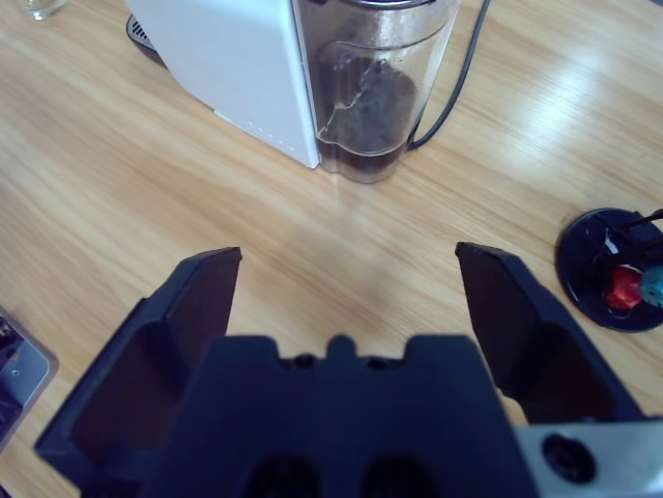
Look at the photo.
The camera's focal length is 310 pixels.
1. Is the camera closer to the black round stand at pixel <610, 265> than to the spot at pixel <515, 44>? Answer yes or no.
yes
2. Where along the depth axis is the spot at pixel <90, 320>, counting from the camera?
approximately 265 mm
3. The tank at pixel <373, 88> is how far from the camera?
approximately 185 mm
